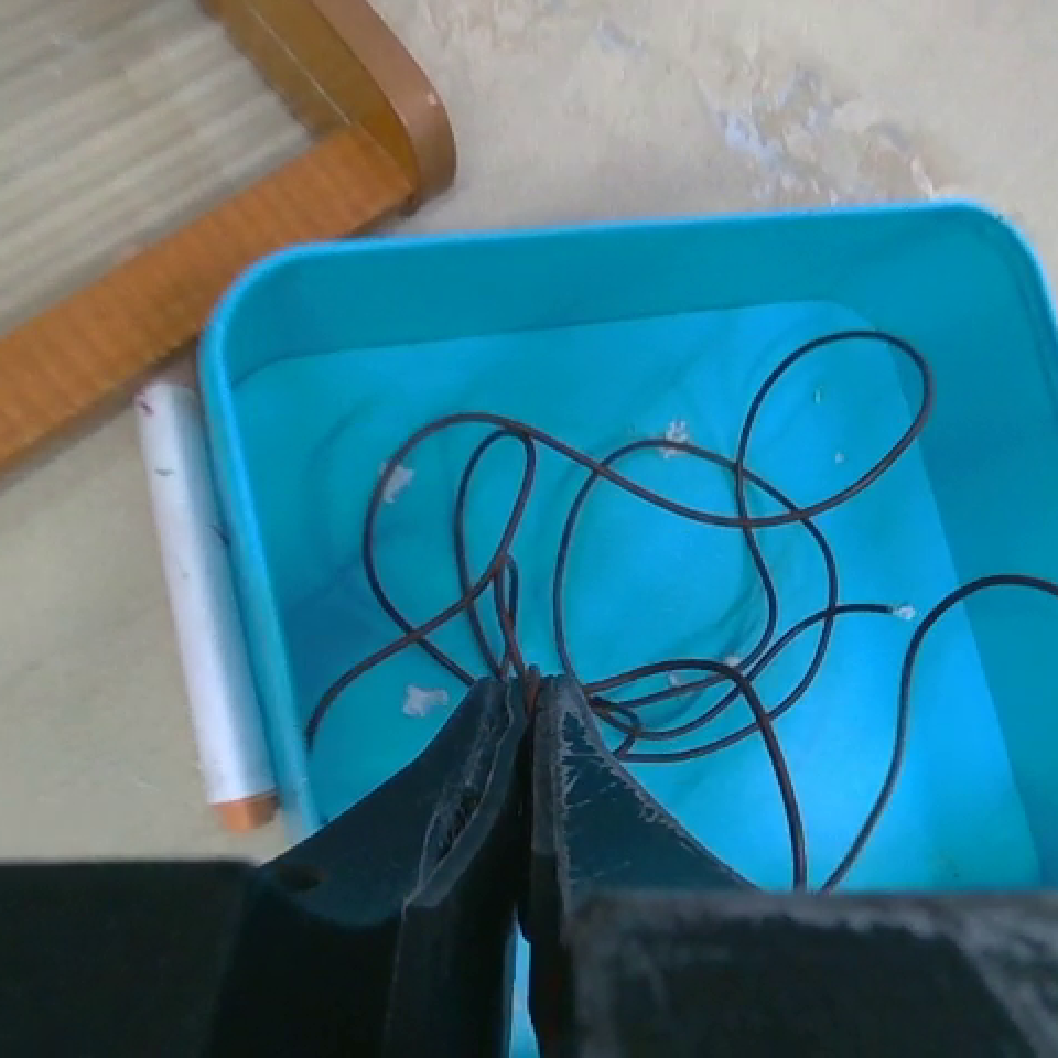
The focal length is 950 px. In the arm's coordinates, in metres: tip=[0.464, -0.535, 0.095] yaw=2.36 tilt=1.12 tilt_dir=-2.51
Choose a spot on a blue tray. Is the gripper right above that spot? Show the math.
Blue tray: pixel (609, 331)
Spot straight below the gripper: (448, 726)
Gap right in the picture ≈ 0.036 m
Gap up in the picture ≈ 0.100 m
Picture right, in the arm's axes = (cos(yaw), sin(yaw)) = (cos(2.36), sin(2.36)) = (-0.710, 0.704)
Picture up, in the arm's axes = (-sin(yaw), cos(yaw)) = (-0.704, -0.710)
Move = gap right · picture right + gap up · picture up = 0.036 · (-0.710, 0.704) + 0.100 · (-0.704, -0.710) = (-0.096, -0.046) m
New position = tip + move = (0.464, -0.535) + (-0.096, -0.046) = (0.368, -0.581) m
Distance to move = √((-0.096)² + (-0.046)²) = 0.106 m
Lined up (within 0.02 m)? 0.106 ≥ 0.02, so no
